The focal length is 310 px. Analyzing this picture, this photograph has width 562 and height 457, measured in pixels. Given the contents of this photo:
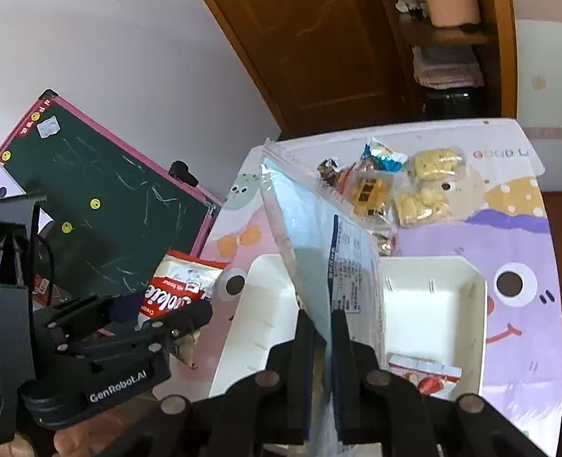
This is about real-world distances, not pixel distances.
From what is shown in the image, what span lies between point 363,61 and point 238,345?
153.5cm

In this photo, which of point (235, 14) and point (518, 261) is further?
point (235, 14)

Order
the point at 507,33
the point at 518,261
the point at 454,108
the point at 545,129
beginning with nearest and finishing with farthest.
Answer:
the point at 518,261, the point at 507,33, the point at 545,129, the point at 454,108

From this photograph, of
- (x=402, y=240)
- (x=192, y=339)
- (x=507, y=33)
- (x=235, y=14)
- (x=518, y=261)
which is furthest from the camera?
(x=235, y=14)

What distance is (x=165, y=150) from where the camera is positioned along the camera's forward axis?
3.855 feet

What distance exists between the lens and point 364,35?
4.178 feet

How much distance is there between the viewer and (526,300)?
0.964 ft

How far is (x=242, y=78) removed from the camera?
159.7cm

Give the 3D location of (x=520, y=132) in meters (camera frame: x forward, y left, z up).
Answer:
(0.443, -0.469, 0.201)

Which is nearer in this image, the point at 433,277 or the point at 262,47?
the point at 433,277

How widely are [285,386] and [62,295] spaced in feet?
2.57

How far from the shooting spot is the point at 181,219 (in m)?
0.89

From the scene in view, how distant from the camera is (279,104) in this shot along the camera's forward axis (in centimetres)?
181.7

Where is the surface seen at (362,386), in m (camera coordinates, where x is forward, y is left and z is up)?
(0.073, -0.021, -0.044)

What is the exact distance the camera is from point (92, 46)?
81.4cm

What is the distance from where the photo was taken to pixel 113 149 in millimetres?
777

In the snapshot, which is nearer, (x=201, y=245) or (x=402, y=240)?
(x=402, y=240)

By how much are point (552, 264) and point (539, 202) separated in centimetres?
11.5

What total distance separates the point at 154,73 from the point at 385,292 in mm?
1230

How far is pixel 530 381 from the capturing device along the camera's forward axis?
0.24 metres

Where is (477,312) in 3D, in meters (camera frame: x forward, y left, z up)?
(0.288, -0.226, -0.098)

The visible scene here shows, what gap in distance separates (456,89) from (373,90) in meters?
0.62

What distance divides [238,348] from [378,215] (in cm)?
28.8
